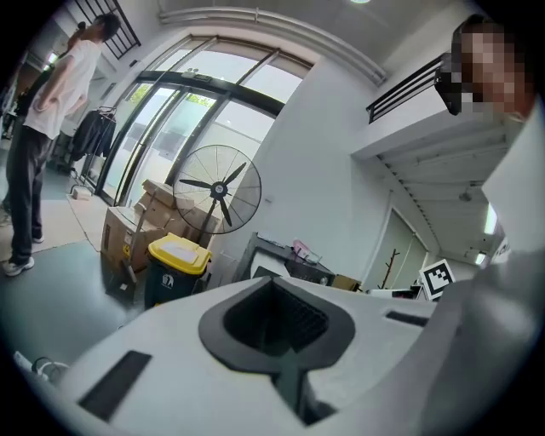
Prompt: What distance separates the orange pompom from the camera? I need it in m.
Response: Orange pompom not visible.

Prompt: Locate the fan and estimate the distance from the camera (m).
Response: x=217, y=192, 1.00 m

